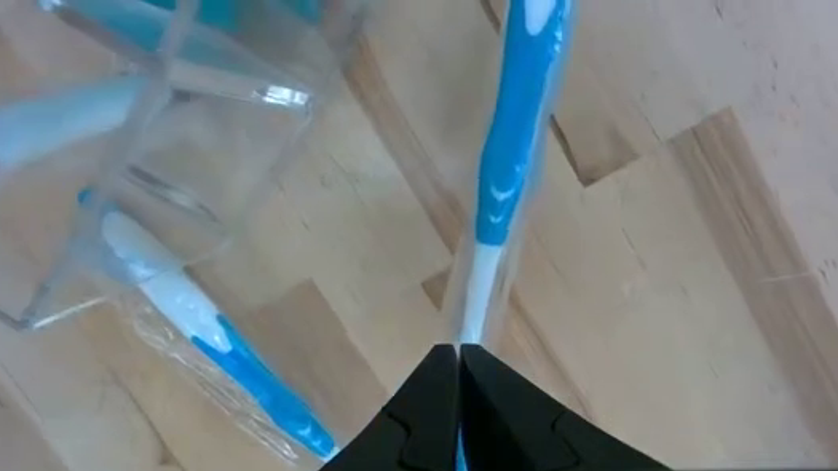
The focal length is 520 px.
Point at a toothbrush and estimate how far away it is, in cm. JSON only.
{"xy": [152, 265], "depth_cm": 17.5}
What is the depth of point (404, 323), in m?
0.17
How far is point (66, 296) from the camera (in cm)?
18.4
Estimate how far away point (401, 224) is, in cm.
16.3
